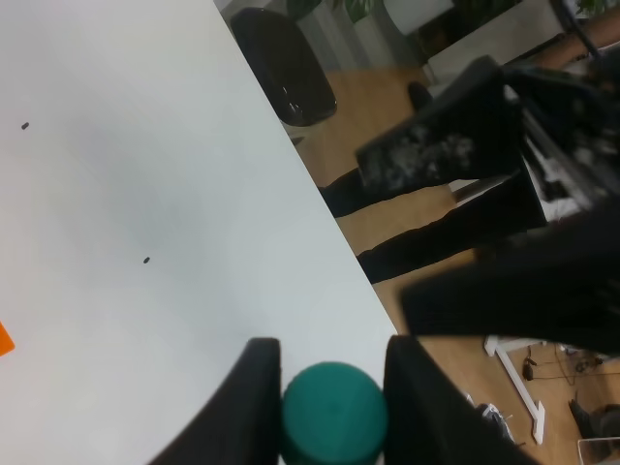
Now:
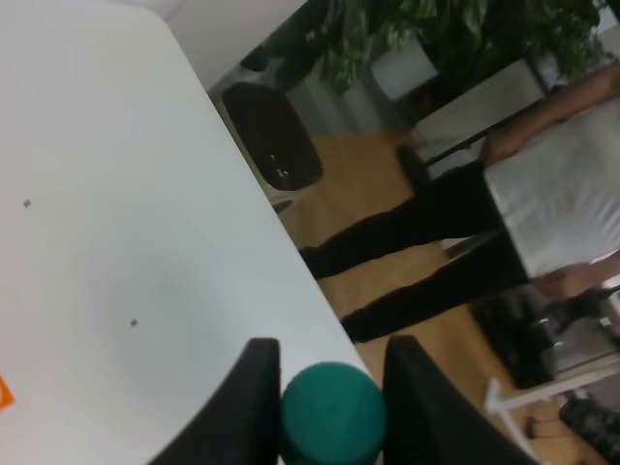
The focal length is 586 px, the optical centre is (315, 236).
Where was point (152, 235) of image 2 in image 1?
[163, 168]
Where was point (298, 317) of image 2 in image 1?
[316, 260]
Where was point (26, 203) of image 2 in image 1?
[24, 126]
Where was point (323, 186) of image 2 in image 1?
[331, 123]
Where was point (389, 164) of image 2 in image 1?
[400, 102]
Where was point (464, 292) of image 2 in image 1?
[477, 236]
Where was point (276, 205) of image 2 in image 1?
hidden
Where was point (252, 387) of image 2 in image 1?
on the gripper
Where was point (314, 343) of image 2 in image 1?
[332, 287]
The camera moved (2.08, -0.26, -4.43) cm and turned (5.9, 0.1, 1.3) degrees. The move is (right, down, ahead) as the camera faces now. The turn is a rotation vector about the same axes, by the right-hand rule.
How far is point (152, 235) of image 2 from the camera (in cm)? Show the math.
In image 1: (163, 168)
Lens distortion: small
Corrected for the turn = (163, 168) rotated by (-5.9, -0.1, -1.3) degrees = (162, 232)
Parallax in x = 162 − 152 = 10 px
Pixels from centre = 162 − 315 = -153 px
Depth = (focal length × move right − pixels from centre × move ahead) / parallax = (586 × 2.08 − (-153) × (-4.43)) / 10 = (1218.88 − 677.79) / 10 = 541.09 / 10 = 54.1 cm
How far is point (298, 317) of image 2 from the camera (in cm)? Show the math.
In image 1: (316, 260)
Lens distortion: small
Corrected for the turn = (316, 260) rotated by (-5.9, -0.1, -1.3) degrees = (316, 321)
Parallax in x = 316 − 298 = 18 px
Pixels from centre = 316 − 315 = 1 px
Depth = (focal length × move right − pixels from centre × move ahead) / parallax = (586 × 2.08 − 1 × (-4.43)) / 18 = (1218.88 − (-4.43)) / 18 = 1223.31 / 18 = 68.0 cm
